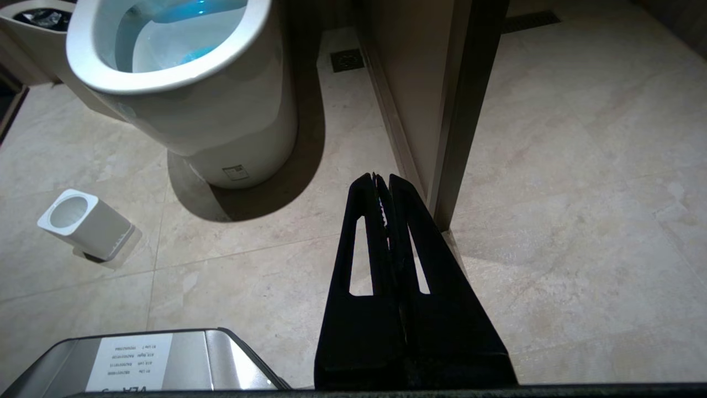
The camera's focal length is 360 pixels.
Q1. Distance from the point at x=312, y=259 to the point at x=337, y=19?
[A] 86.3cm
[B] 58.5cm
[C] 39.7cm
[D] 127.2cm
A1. A

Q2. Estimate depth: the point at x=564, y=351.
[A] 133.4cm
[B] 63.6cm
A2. B

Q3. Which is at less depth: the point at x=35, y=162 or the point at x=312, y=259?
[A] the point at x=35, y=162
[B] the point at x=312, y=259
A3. B

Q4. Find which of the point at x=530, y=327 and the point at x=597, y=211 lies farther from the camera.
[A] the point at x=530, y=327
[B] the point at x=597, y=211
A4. B

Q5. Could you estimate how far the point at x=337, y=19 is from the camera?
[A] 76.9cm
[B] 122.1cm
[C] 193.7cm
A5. B

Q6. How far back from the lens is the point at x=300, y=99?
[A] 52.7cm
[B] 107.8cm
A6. B

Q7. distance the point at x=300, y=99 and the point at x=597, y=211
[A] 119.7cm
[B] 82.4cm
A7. B

